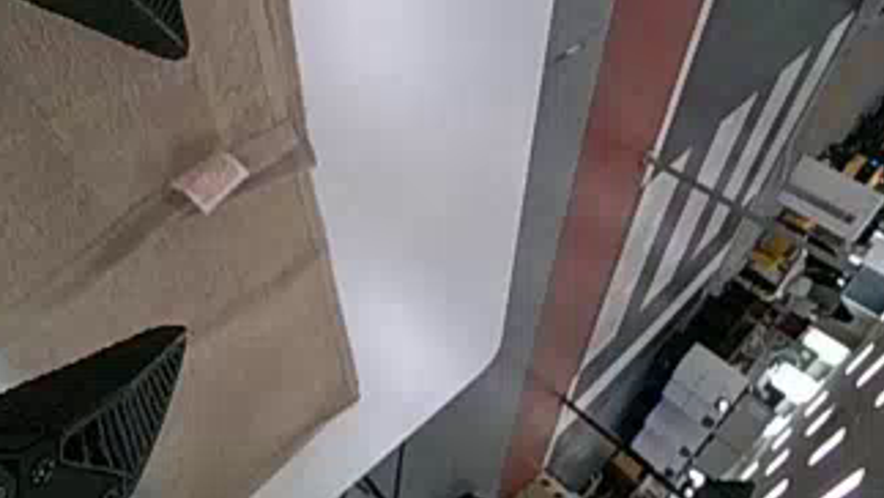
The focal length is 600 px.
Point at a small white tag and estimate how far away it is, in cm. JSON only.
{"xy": [212, 181], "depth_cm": 29.4}
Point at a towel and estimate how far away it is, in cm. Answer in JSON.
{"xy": [36, 151], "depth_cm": 24.0}
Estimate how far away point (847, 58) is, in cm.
595.4
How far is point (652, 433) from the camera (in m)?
8.32
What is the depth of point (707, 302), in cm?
833.9
